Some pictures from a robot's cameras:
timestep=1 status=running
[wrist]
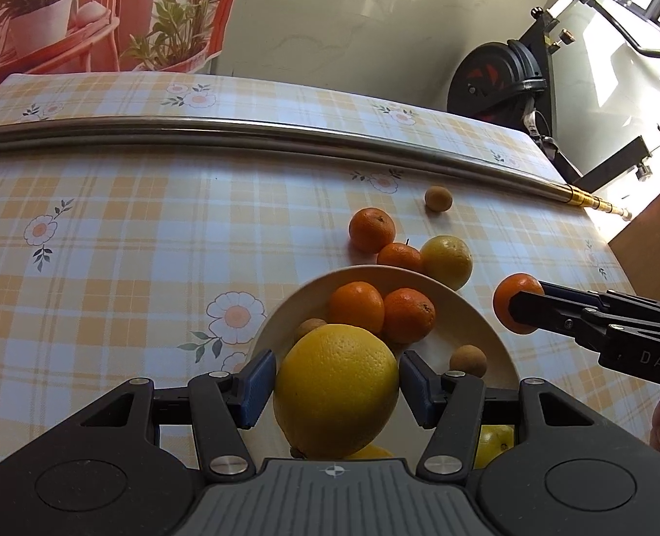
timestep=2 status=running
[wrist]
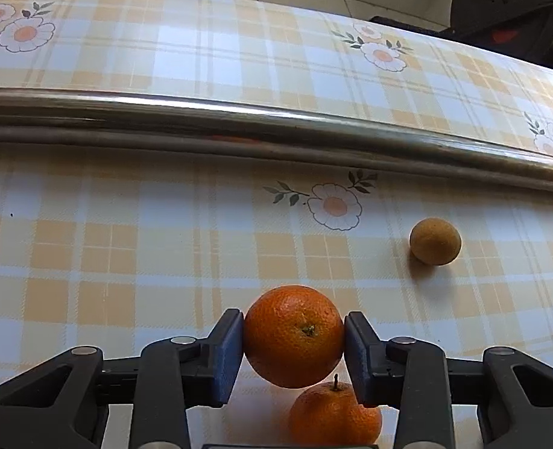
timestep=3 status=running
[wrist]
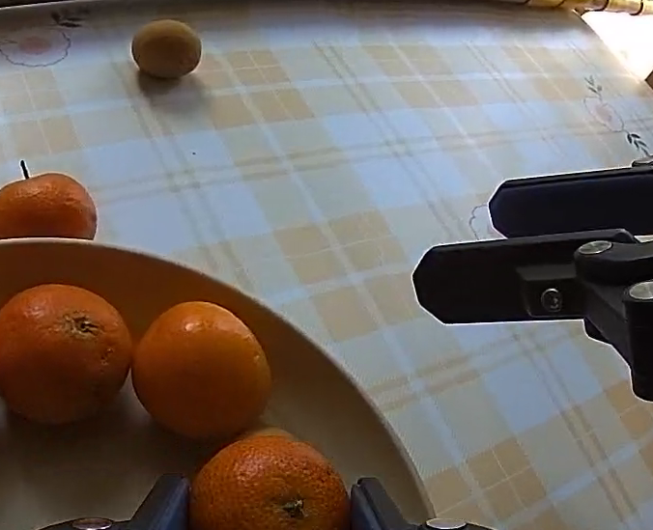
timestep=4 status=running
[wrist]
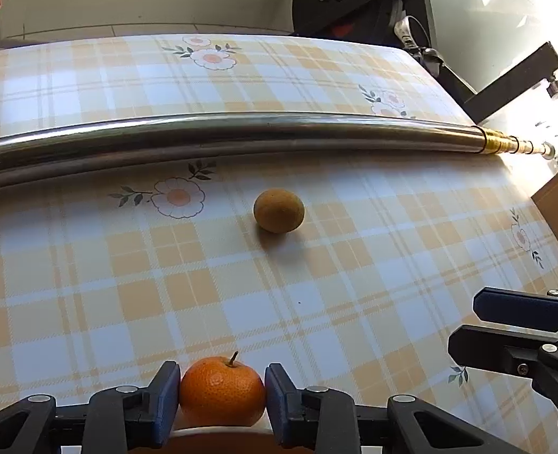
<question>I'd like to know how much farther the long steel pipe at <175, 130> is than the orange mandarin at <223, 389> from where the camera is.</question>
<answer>89mm farther.</answer>
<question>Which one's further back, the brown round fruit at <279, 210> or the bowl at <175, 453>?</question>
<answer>That would be the brown round fruit.</answer>
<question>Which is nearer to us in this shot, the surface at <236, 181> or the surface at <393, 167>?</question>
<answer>The surface at <236, 181> is closer to the camera.</answer>
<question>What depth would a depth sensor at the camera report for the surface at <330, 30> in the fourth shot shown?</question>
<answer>The depth is 1132mm.</answer>
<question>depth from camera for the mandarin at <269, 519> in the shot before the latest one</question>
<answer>Estimated at 133mm.</answer>
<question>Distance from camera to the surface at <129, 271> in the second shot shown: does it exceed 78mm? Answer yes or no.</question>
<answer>Yes</answer>
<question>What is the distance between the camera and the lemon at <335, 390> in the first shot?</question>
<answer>Close to 124mm.</answer>
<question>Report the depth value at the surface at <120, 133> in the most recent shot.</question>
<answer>About 204mm.</answer>
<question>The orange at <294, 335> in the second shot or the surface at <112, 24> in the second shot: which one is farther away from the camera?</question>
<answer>Farther: the surface at <112, 24> in the second shot</answer>
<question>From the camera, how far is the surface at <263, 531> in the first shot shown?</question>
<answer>Depth: 44mm.</answer>
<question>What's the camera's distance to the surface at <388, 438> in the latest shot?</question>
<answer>Estimated at 87mm.</answer>
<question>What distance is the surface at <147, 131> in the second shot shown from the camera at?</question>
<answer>Depth: 212mm.</answer>
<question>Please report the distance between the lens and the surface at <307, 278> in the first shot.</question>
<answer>Roughly 270mm.</answer>
